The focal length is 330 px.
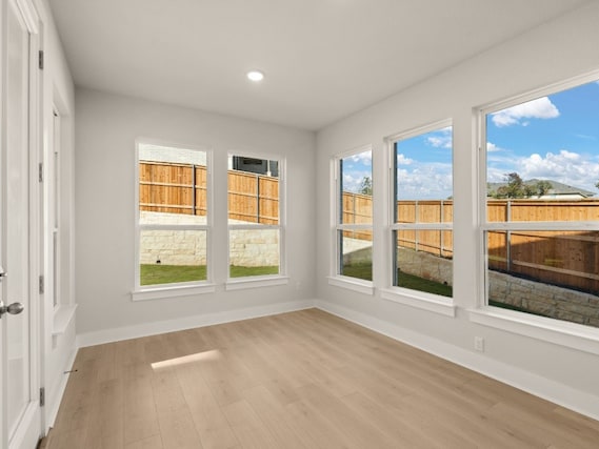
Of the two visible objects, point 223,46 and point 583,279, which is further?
point 223,46

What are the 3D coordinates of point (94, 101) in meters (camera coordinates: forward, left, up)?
(3.59, 2.19, 1.32)

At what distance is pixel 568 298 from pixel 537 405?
79cm

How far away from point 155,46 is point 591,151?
11.2 ft

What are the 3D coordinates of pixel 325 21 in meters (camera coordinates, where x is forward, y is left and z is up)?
(2.40, -0.20, 1.49)

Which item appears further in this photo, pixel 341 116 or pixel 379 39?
pixel 341 116

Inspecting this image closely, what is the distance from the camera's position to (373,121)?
396cm

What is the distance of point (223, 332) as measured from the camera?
387 centimetres

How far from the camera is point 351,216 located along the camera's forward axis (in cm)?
453

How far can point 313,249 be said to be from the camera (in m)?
5.05

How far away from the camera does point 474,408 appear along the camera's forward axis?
86.9 inches

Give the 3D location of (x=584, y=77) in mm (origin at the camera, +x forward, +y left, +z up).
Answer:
(2197, -1978, 1022)

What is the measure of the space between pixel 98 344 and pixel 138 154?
6.97 feet

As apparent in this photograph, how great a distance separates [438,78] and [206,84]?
2329mm

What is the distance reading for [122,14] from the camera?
93.0 inches

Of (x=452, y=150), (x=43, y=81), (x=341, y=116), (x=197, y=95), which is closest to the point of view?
(x=43, y=81)

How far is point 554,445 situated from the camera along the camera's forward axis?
182cm

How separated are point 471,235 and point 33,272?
10.4 feet

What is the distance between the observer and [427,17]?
231 cm

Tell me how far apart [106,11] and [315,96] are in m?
2.06

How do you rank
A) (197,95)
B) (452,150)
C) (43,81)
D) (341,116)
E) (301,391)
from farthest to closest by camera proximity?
1. (341,116)
2. (197,95)
3. (452,150)
4. (301,391)
5. (43,81)

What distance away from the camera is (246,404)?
7.69 feet

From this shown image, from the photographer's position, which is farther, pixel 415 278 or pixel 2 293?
pixel 415 278
